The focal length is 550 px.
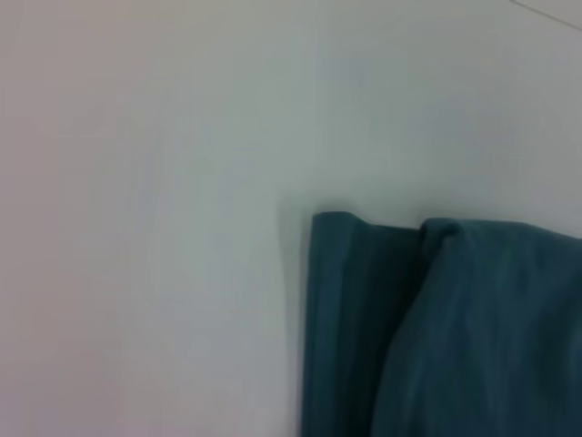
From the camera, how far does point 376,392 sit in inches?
8.27

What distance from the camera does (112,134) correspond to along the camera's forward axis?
0.211 metres

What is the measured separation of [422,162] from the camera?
0.262m

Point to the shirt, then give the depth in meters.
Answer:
[455,337], 0.218 meters

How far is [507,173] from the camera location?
28.0 cm

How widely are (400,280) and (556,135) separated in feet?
0.467

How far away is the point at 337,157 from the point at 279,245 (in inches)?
2.04

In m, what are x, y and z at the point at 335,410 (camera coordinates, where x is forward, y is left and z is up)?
(0.203, -0.018, -0.068)

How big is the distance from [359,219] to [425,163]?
0.177 ft

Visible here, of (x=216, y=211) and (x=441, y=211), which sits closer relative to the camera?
(x=216, y=211)

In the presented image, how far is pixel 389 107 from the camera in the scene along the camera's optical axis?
0.266 meters

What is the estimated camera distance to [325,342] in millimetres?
210

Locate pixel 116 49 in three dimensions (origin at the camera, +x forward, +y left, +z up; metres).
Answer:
(0.224, 0.067, 0.069)

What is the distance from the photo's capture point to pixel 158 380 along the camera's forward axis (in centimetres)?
18.9

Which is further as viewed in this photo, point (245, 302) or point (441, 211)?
point (441, 211)

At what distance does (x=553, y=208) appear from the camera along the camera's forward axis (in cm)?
28.3

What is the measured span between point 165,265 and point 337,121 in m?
0.104
